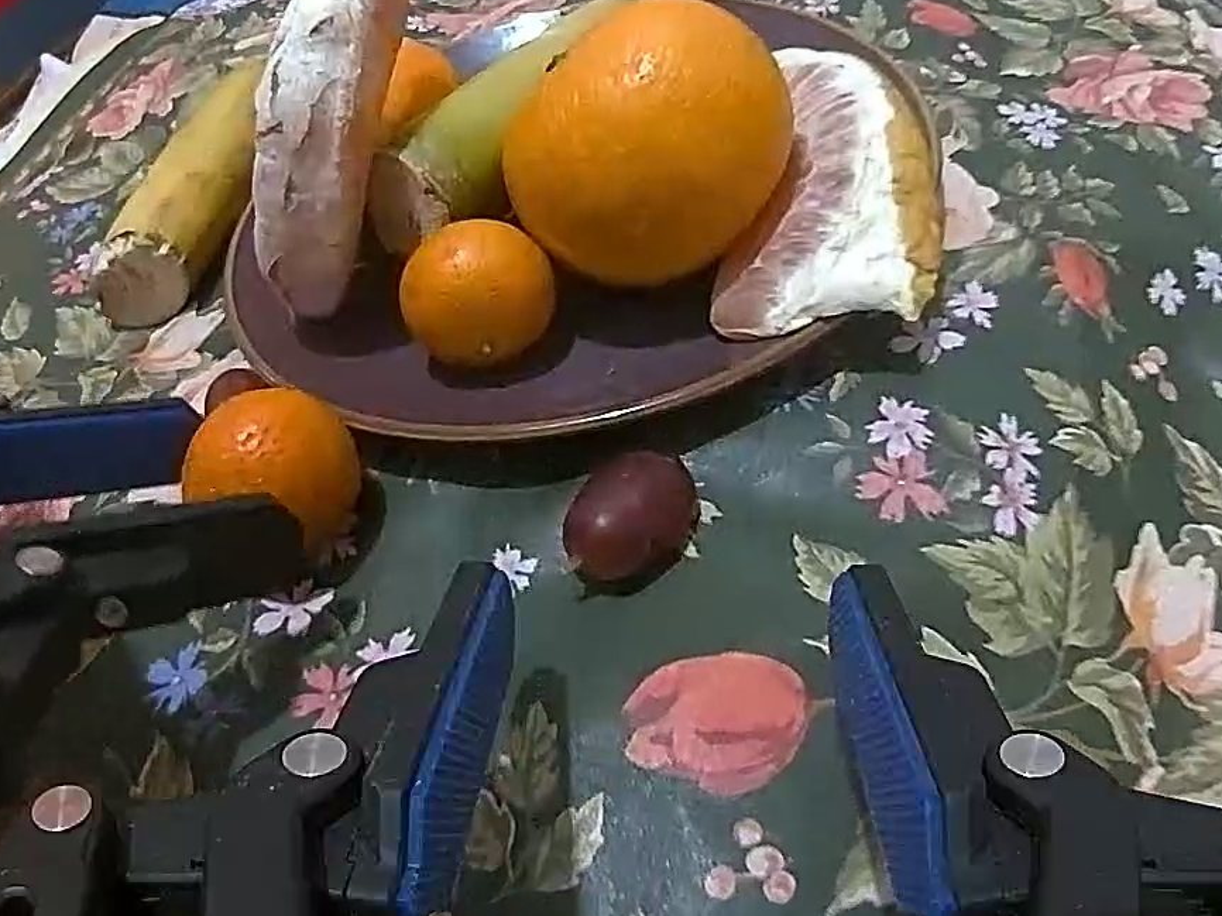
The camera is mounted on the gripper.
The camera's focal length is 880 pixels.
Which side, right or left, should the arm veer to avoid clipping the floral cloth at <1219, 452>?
Left.
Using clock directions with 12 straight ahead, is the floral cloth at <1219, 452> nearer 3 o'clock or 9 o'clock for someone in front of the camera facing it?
9 o'clock.
